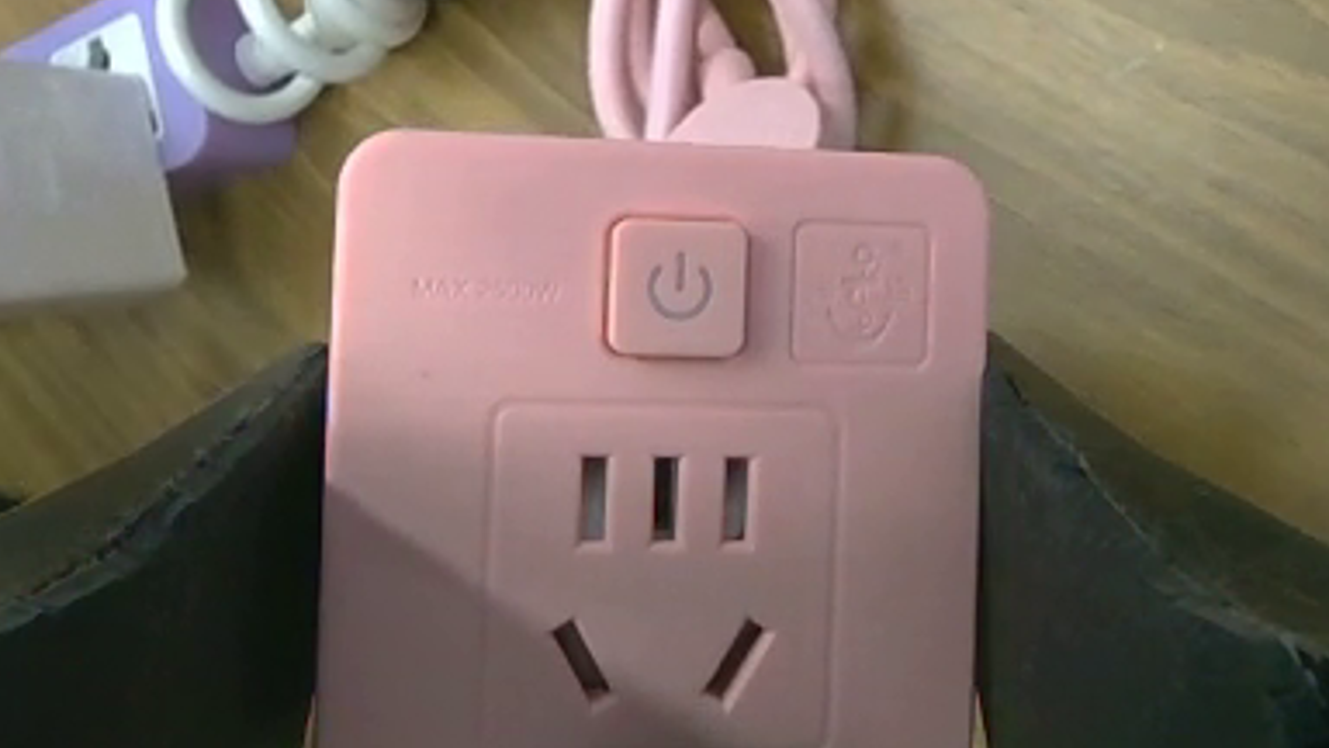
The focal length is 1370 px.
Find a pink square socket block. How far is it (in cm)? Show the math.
Pixel: (648, 431)
Endpoints: (328, 470), (978, 492)
Span in pixels = sqrt((978 - 328)**2 + (492 - 470)**2) = 650 px
Physical span ~ 5.8 cm
Depth = focal length * physical span / span in pixels = 1370 * 5.8 / 650 = 12.2 cm
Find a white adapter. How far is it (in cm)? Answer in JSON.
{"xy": [19, 181], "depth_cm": 30.0}
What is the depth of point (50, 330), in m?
0.392
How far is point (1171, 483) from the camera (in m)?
0.100
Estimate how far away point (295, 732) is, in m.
0.123
